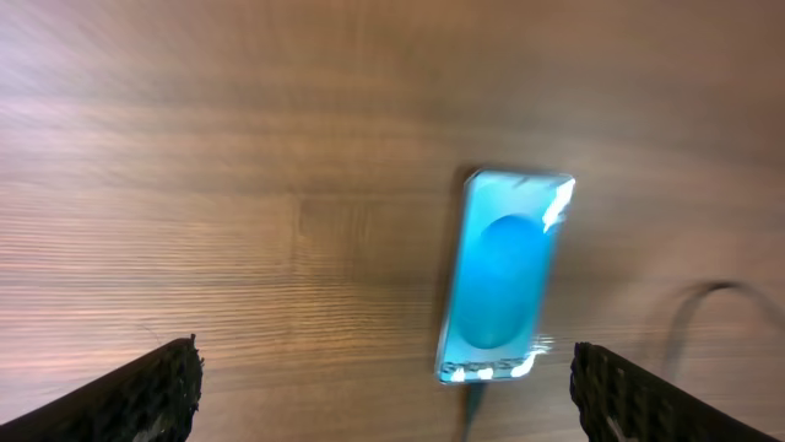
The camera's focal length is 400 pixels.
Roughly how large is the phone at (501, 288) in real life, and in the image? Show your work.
Physical size ≈ 14.7 cm
Edges: (486, 381), (521, 172)
Size in the image = sqrt((521 - 486)^2 + (381 - 172)^2) = 212 px
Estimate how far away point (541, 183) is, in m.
0.251
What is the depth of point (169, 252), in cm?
20.8
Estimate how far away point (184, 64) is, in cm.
18.9
